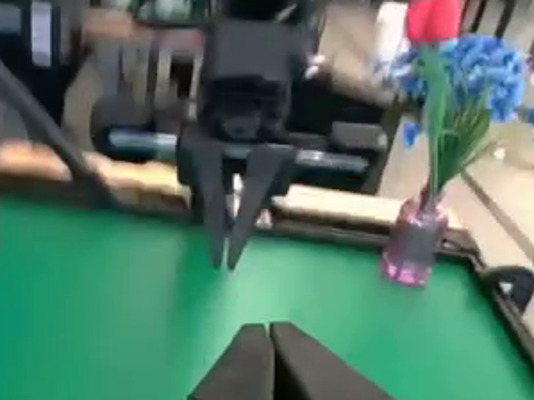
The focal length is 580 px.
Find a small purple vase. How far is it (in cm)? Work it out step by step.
Location: (424, 220)
Edges: (391, 229), (438, 246)
Span in pixels = sqrt((438 - 391)^2 + (246 - 229)^2) = 50 px
Physical span: about 6.0 cm
Depth = focal length * physical span / span in pixels = 580 * 6.0 / 50 = 69.6 cm
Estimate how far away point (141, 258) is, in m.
0.761
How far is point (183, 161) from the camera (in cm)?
36.9
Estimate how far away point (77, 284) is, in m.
0.690
